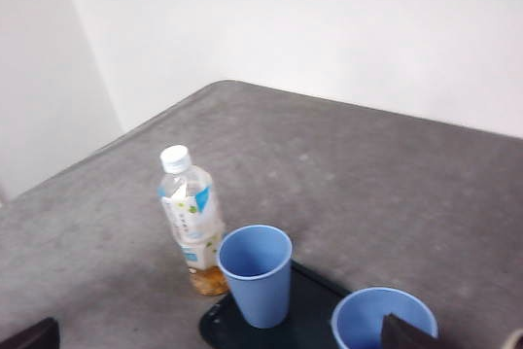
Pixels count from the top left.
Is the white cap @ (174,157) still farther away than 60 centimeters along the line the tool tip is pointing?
no
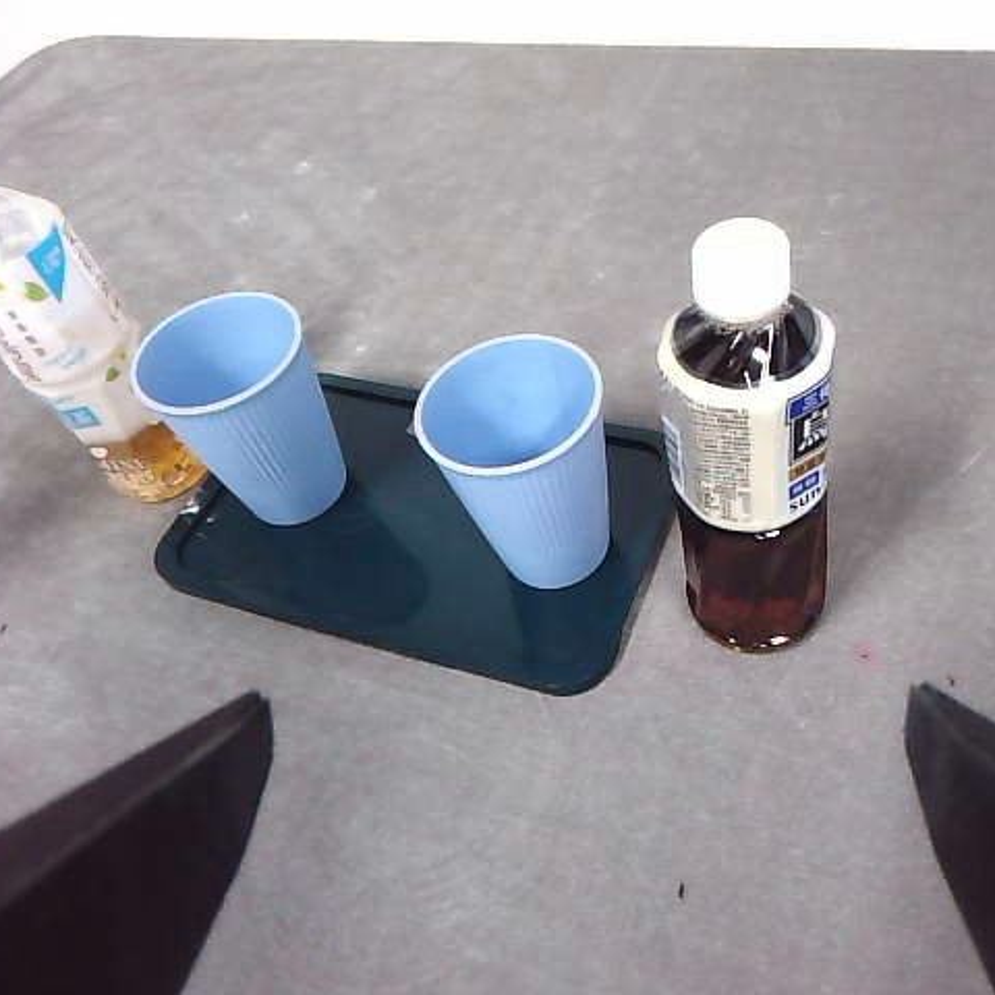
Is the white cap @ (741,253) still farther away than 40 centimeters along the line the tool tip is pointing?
no
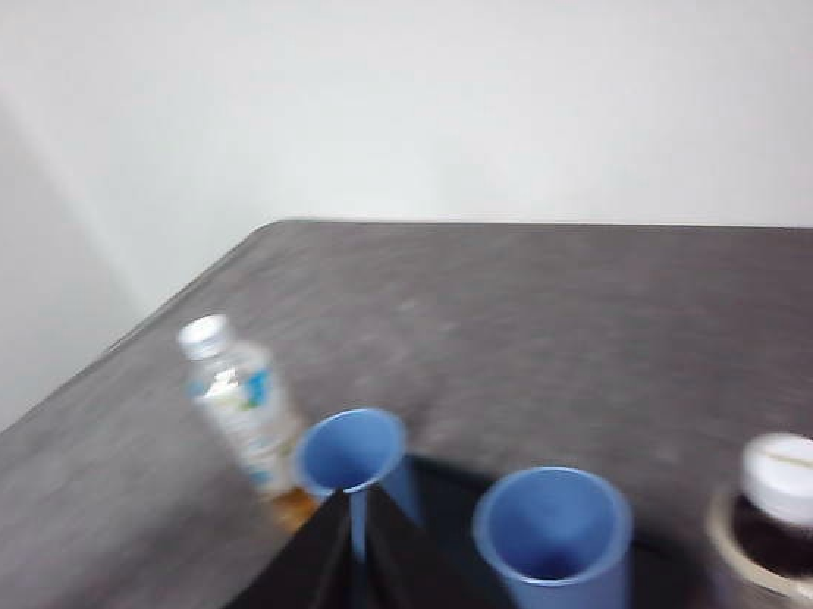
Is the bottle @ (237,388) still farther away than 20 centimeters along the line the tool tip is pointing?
yes
